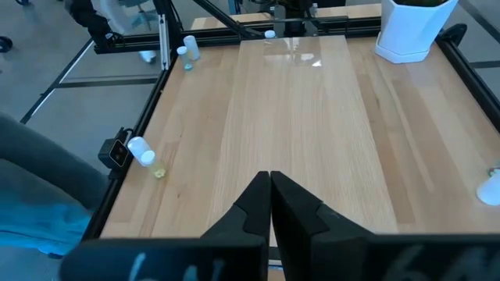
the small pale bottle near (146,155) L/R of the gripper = left
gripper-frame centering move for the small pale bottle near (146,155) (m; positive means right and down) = -0.20, 0.13
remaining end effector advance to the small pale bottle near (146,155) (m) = 0.32
